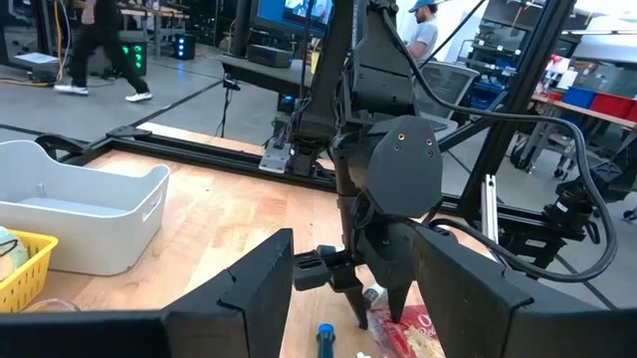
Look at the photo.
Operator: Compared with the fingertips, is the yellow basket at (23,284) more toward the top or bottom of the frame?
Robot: Bottom
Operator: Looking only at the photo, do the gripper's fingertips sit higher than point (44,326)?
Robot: Yes
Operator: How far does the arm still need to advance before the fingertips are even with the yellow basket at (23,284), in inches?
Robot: 5.1 inches
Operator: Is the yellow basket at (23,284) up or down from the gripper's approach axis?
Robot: Down
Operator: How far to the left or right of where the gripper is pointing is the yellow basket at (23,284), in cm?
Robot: Left 26.5 centimeters
